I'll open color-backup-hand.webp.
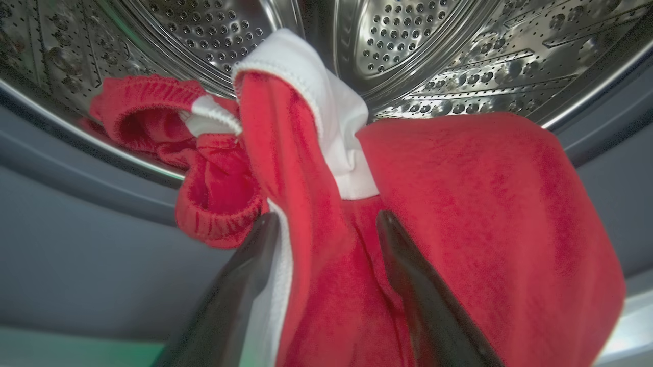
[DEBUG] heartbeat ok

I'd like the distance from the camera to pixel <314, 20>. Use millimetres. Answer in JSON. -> {"estimate_mm": 299}
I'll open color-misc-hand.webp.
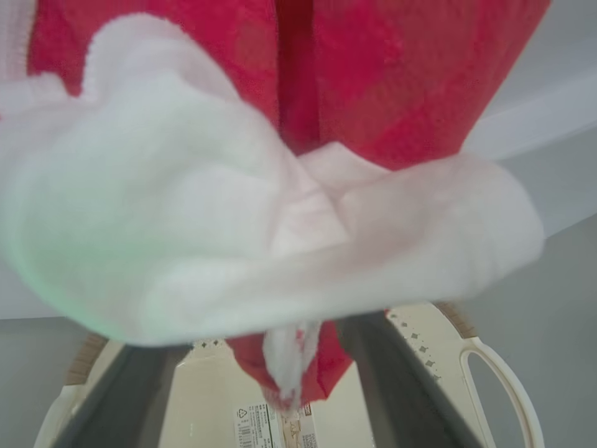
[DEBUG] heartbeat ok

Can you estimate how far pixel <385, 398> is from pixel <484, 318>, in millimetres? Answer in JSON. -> {"estimate_mm": 484}
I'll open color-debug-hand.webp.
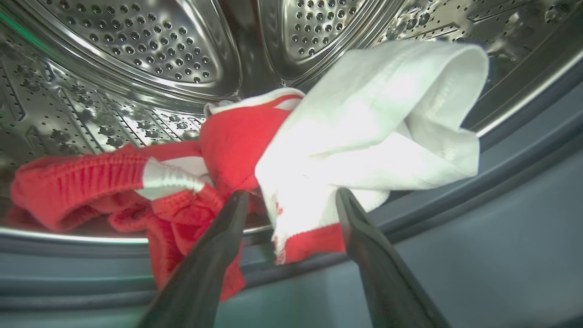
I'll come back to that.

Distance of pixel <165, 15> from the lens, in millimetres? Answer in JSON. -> {"estimate_mm": 253}
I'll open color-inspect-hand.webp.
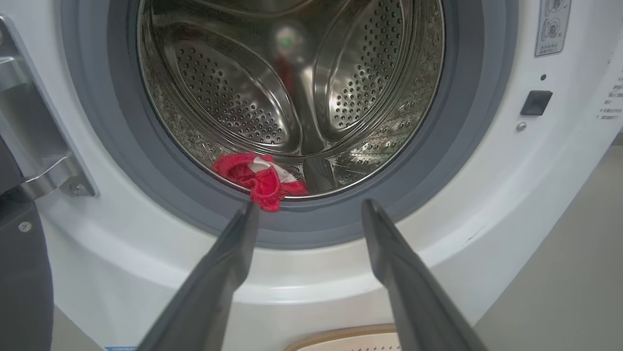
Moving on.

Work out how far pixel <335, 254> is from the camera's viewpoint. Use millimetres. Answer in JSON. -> {"estimate_mm": 309}
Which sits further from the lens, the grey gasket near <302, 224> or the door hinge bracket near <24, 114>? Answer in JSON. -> {"estimate": "grey gasket"}
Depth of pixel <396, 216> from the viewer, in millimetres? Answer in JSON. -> {"estimate_mm": 284}
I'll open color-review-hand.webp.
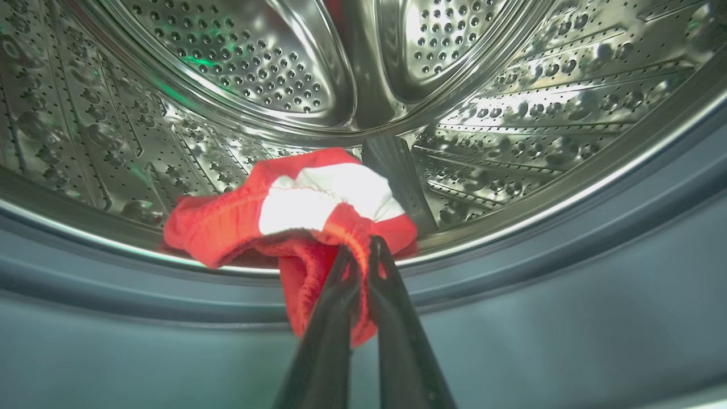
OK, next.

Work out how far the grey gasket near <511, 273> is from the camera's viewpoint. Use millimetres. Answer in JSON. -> {"estimate_mm": 119}
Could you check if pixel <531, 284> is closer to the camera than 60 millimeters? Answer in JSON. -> {"estimate": false}
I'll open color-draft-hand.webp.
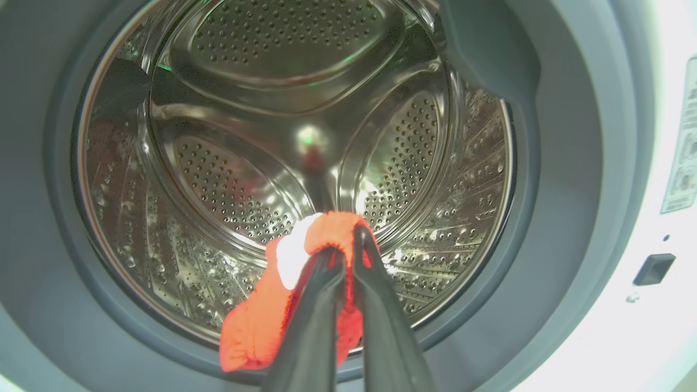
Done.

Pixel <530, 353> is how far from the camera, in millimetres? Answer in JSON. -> {"estimate_mm": 165}
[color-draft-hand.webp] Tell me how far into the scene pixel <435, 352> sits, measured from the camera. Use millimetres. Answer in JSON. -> {"estimate_mm": 221}
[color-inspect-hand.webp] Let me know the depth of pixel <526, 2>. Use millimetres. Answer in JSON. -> {"estimate_mm": 184}
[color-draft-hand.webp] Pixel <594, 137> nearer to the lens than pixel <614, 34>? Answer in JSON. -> {"estimate": false}
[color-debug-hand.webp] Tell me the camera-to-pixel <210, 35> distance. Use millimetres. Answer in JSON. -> {"estimate_mm": 277}
